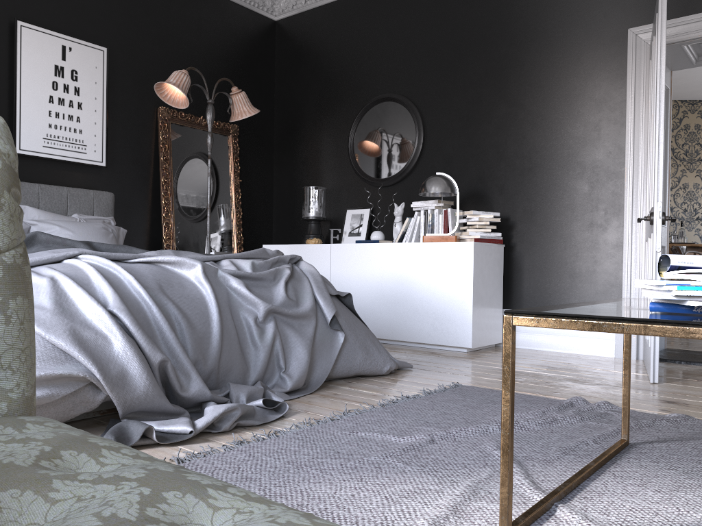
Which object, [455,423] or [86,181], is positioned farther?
[86,181]

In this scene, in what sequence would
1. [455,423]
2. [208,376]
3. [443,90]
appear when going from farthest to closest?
1. [443,90]
2. [208,376]
3. [455,423]

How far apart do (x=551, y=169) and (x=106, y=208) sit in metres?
3.82

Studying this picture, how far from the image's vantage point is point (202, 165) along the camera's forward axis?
245 inches

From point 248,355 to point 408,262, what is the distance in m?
2.37

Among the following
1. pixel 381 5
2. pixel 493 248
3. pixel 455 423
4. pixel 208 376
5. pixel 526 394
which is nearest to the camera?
pixel 455 423

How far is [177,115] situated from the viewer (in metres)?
6.00

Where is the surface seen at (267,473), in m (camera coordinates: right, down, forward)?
(-0.27, 0.63, 1.92)

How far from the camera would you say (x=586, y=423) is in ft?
8.59

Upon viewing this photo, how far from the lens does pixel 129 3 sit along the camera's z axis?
221 inches

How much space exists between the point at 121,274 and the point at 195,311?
1.21ft

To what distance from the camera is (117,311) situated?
8.12ft

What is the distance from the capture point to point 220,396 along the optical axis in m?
2.78

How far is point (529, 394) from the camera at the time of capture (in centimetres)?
325

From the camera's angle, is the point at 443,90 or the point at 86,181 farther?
the point at 443,90

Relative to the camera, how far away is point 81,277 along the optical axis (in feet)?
8.57

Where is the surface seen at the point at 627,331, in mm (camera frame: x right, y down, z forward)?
(585, 120, 1286)

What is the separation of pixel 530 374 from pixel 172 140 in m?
4.06

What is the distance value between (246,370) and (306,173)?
13.4 ft

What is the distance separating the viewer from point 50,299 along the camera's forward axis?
7.94 feet

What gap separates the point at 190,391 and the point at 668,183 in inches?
174

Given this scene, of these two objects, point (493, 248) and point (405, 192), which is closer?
point (493, 248)

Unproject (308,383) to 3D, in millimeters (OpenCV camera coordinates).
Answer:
(-229, 591, 3301)
